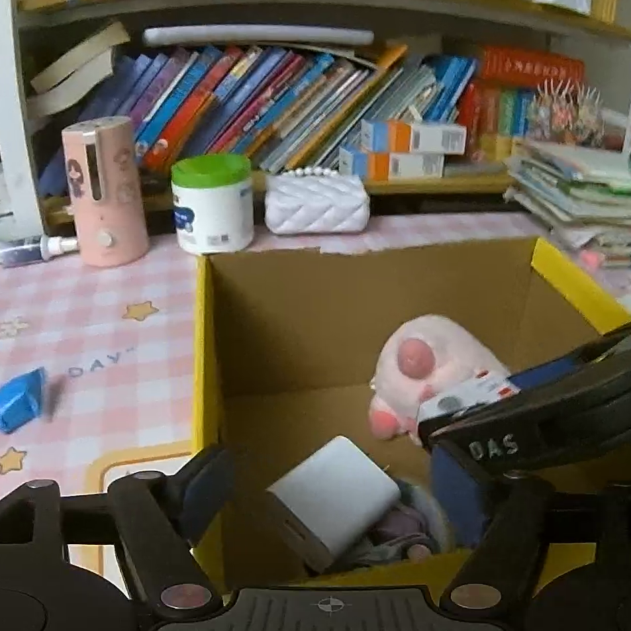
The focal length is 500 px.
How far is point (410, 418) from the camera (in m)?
0.301
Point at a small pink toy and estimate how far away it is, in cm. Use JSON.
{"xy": [428, 355], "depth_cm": 28.4}
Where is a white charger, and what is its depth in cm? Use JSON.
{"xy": [325, 504], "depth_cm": 20.1}
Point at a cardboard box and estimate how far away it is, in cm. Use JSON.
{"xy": [292, 328], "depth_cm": 32.7}
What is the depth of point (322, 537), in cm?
18.6
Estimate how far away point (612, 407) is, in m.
0.134
